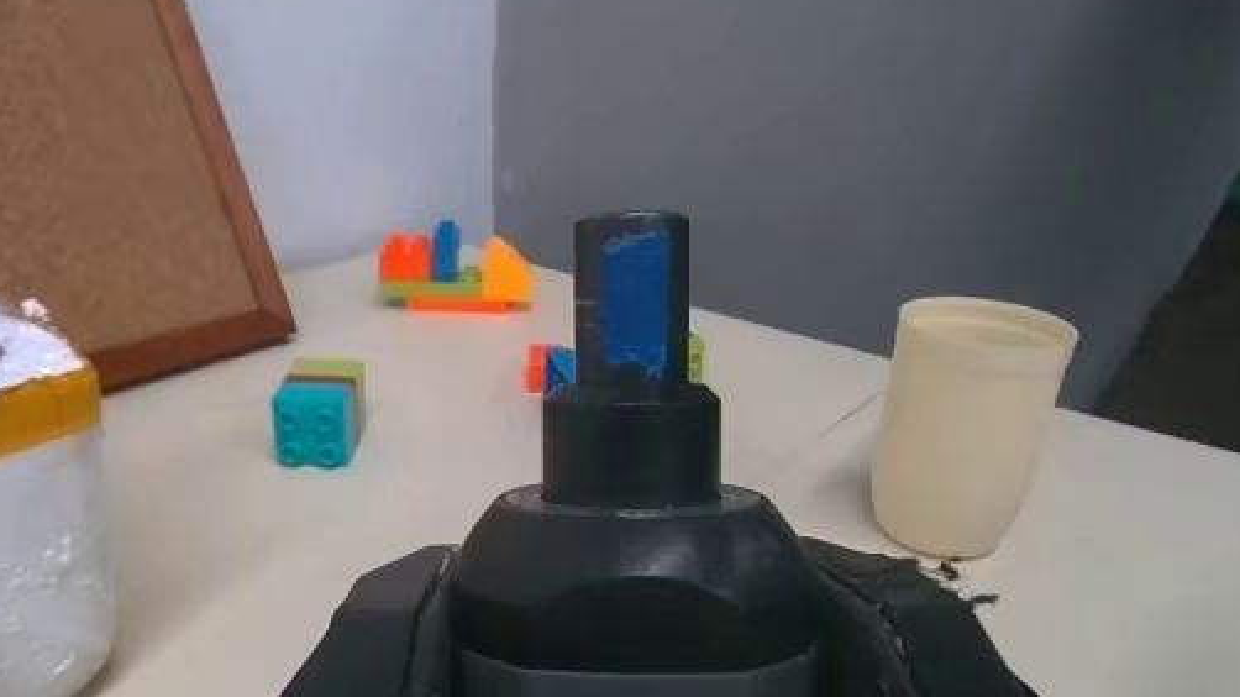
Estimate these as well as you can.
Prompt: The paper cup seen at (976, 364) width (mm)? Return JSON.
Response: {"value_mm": 65}

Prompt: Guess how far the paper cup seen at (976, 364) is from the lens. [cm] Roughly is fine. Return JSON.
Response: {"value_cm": 39}

